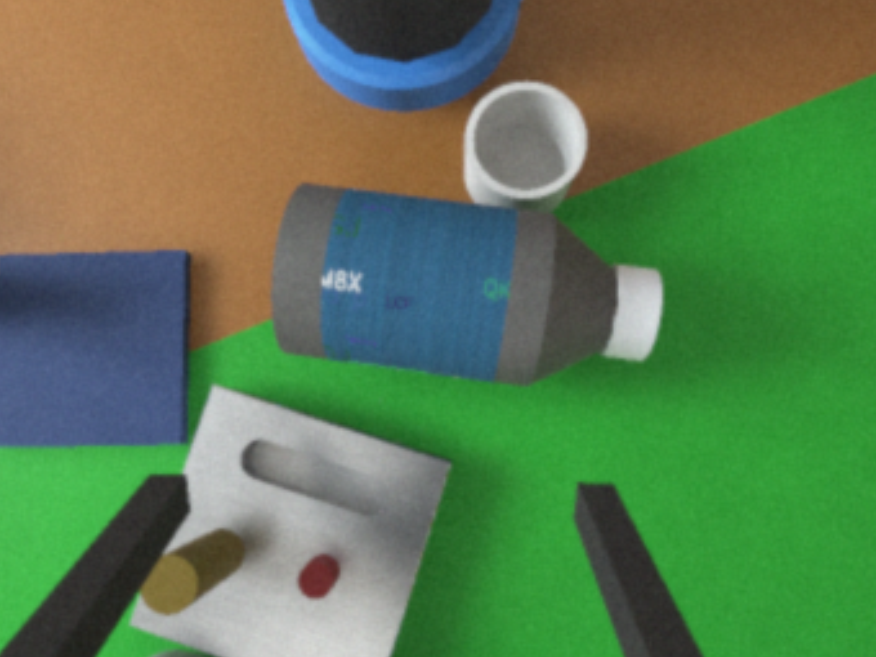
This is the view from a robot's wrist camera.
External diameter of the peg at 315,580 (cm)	1.2 centimetres
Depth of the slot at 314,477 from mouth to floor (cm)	1.1 centimetres
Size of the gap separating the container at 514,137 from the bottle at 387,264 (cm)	0.5 centimetres
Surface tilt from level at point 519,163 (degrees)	0°
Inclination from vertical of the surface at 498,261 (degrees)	80°
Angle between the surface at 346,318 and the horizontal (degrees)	37°
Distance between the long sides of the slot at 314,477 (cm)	1.4 centimetres
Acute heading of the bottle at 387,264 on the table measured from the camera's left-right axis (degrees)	8°
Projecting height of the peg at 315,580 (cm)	1.2 centimetres
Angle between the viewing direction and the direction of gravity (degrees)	8°
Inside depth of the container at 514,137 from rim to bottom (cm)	2.6 centimetres
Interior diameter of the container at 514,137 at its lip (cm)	3.5 centimetres
